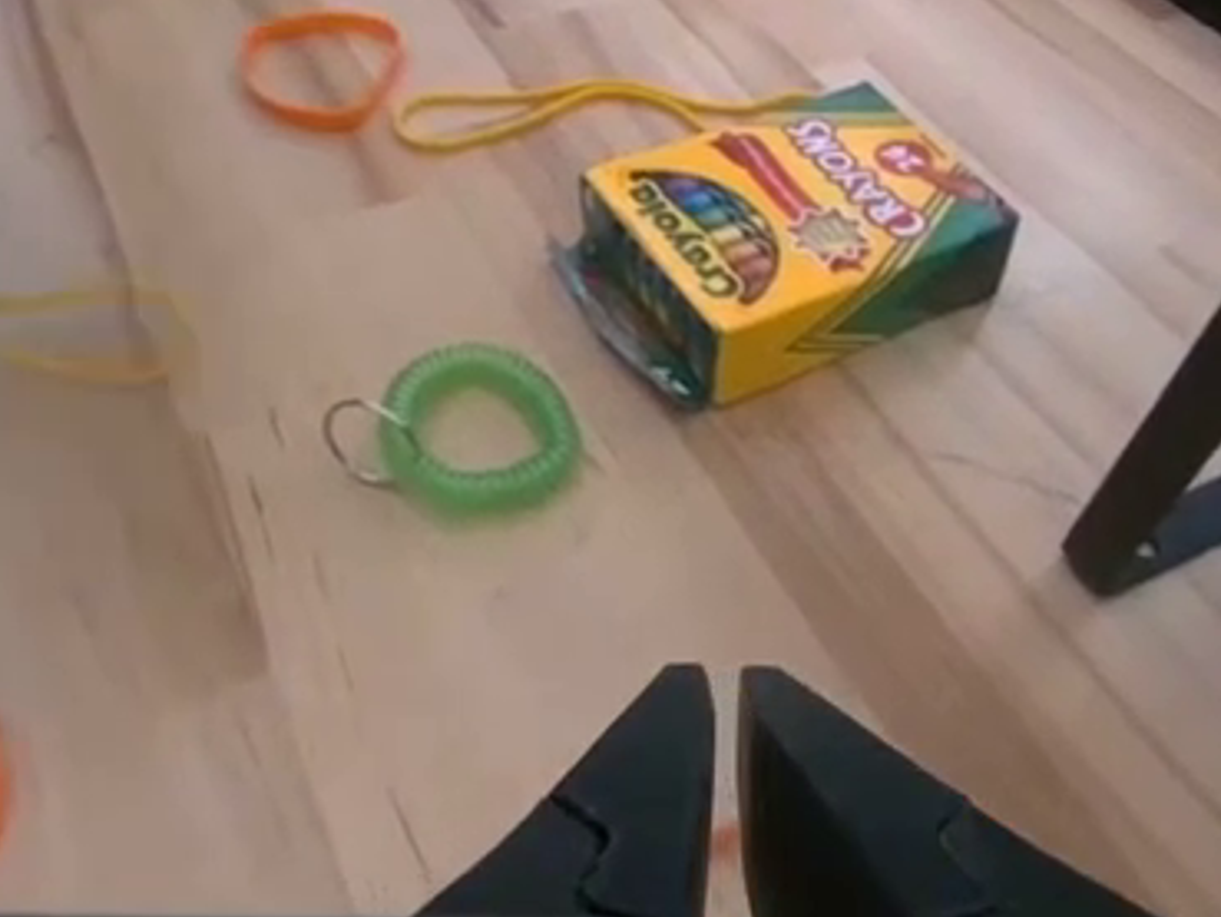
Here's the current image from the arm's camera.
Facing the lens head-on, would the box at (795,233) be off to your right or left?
left
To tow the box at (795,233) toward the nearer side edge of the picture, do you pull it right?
yes
